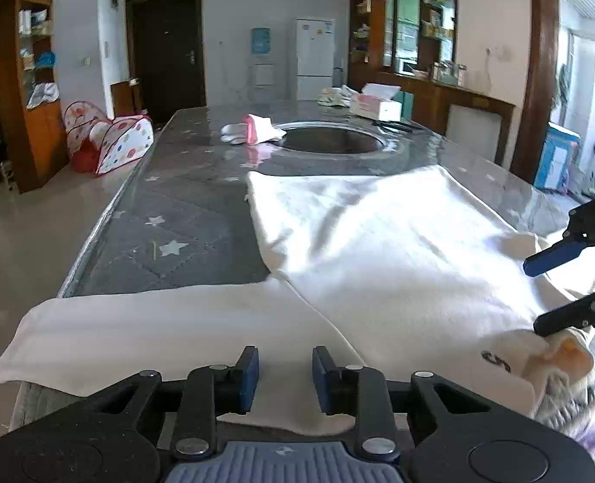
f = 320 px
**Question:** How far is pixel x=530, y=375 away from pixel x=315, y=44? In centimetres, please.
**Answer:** 437.9 centimetres

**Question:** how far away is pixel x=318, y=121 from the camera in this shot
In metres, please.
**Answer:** 0.774 metres

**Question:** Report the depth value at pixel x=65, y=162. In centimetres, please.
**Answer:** 290.9 centimetres

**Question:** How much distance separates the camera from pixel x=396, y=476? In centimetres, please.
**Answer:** 4.7 centimetres

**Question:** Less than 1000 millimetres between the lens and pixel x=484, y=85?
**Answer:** no

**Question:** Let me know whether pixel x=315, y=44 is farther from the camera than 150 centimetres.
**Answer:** yes

